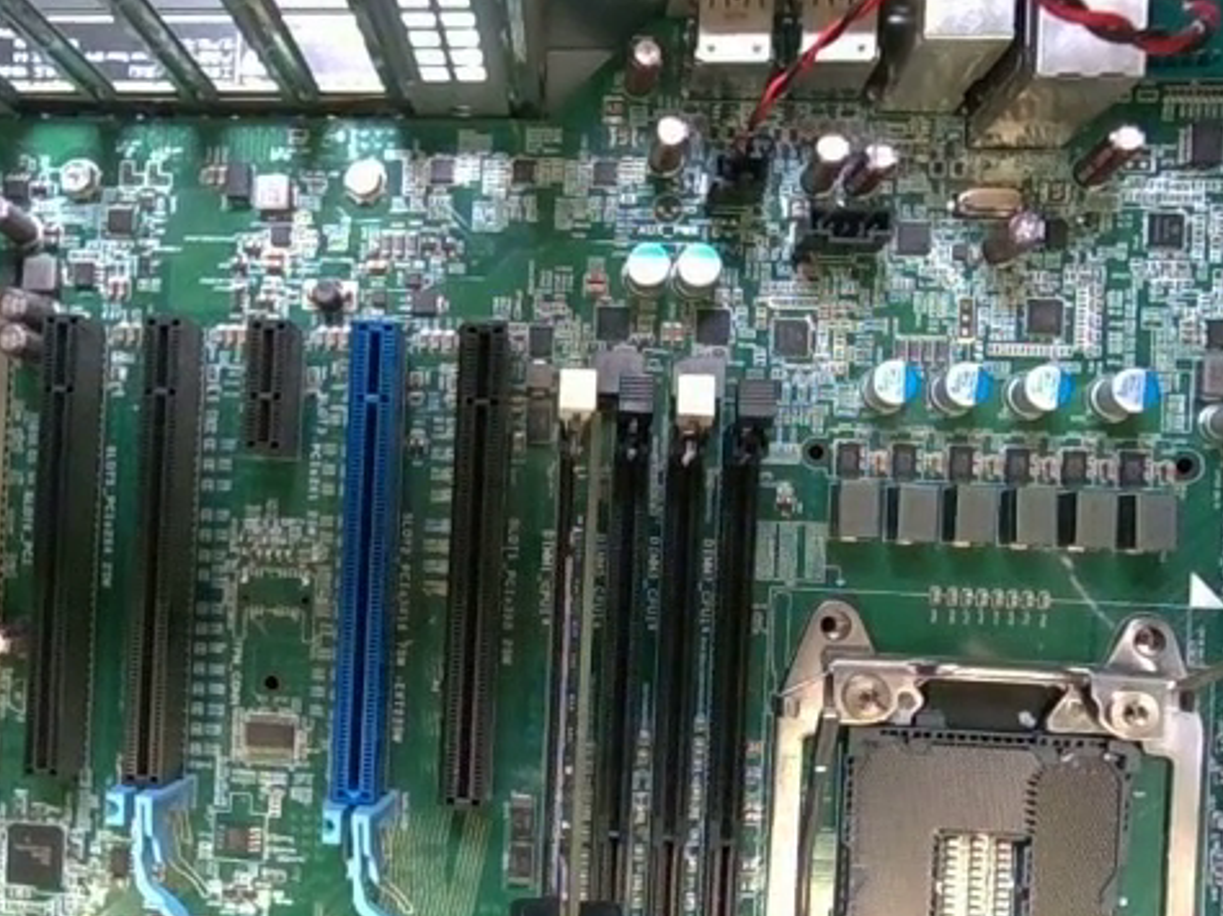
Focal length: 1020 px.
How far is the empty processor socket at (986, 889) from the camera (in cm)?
18.5
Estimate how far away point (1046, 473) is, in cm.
18.7
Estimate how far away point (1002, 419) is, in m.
0.188
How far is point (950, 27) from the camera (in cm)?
16.3
